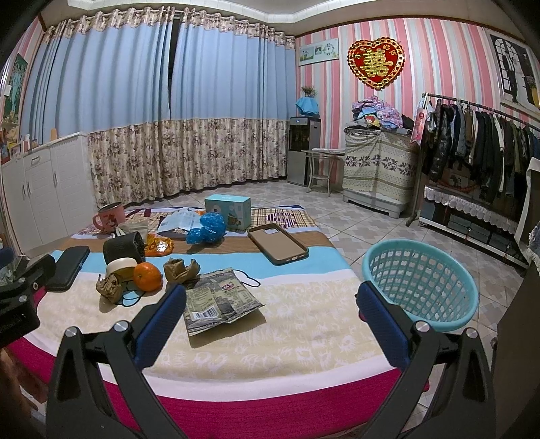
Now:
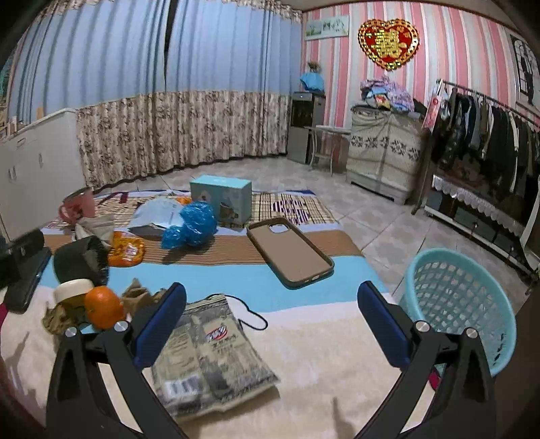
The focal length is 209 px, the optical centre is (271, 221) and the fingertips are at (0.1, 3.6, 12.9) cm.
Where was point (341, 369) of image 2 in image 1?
[309, 310]
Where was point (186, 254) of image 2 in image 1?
[204, 248]
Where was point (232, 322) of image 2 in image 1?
[236, 280]
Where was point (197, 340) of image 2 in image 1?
[214, 289]
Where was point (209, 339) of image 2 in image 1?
[222, 289]
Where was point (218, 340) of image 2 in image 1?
[227, 289]
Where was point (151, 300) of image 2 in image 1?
[184, 268]
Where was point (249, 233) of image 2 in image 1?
[249, 234]
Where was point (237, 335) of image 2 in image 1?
[240, 286]
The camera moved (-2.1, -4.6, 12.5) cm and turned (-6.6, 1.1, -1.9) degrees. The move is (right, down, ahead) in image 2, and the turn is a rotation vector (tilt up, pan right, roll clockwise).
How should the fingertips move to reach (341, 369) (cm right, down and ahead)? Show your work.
Match in image 1: (309, 310)
Lens distortion: too large to triangulate
Depth ≈ 14.8 cm
Right of the camera ≈ 6.5 cm
Down from the camera ≈ 13.6 cm
Offset = (right, down, depth) - fingertips = (6.5, 13.6, 14.8) - (0.1, 3.6, 12.9) = (6.4, 10.0, 1.9) cm
Would the fingertips close on that exact spot? no
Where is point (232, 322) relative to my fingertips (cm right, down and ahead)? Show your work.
Match in image 1: (236, 280)
Lens distortion: too large to triangulate
Depth ≈ 18.3 cm
Right of the camera ≈ -3.8 cm
Down from the camera ≈ 9.8 cm
Offset = (right, down, depth) - fingertips = (-3.8, 9.8, 18.3) - (0.1, 3.6, 12.9) = (-3.9, 6.2, 5.4) cm
Would the fingertips close on that exact spot? no
